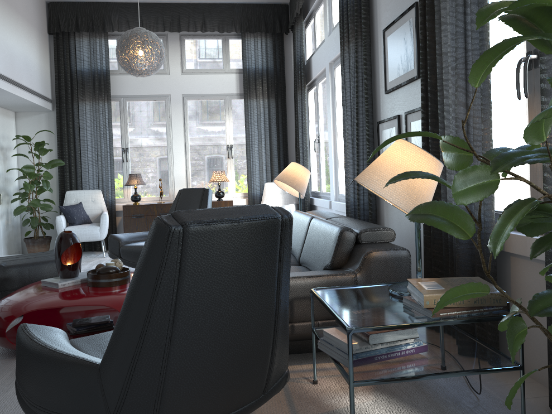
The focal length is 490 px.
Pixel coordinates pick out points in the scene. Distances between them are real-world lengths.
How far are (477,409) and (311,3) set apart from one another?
5.20 metres

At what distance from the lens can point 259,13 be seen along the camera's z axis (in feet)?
22.0

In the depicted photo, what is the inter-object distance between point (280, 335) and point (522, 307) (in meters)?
0.63

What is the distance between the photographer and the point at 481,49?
6.97ft

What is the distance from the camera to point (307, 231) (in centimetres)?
321

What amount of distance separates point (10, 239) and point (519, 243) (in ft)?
19.9

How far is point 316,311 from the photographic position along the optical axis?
2258mm

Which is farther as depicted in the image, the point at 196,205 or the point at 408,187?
the point at 196,205

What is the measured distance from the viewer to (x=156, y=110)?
6.77m

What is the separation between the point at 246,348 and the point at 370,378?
1.58 feet

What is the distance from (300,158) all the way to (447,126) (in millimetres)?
3868

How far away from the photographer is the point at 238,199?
690cm

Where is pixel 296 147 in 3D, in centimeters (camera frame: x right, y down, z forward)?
(28, -82, 672)

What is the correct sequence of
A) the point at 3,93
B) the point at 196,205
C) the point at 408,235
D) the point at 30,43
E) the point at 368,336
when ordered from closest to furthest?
the point at 368,336 < the point at 408,235 < the point at 196,205 < the point at 3,93 < the point at 30,43

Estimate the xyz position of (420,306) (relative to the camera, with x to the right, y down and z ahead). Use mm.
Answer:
(492, 338, 1693)

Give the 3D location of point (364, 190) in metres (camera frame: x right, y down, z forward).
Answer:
(0.71, -0.13, 3.96)

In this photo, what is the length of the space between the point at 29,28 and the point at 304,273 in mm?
5144

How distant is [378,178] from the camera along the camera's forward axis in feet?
6.08

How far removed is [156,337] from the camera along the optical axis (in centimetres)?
118

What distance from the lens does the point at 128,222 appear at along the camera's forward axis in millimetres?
6305

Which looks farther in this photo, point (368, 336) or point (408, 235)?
point (408, 235)

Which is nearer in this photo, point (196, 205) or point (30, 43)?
point (196, 205)

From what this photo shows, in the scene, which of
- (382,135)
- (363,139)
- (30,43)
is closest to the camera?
(382,135)
